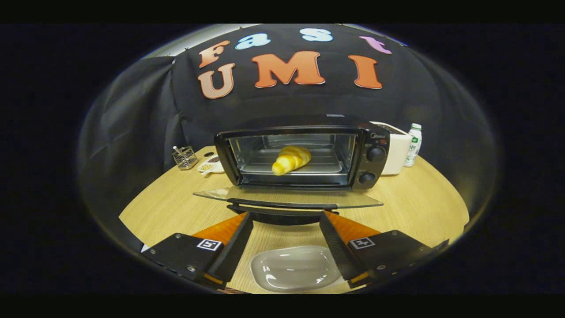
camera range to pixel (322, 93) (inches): 26.7
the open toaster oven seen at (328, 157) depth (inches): 15.2
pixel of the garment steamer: no garment steamer in view
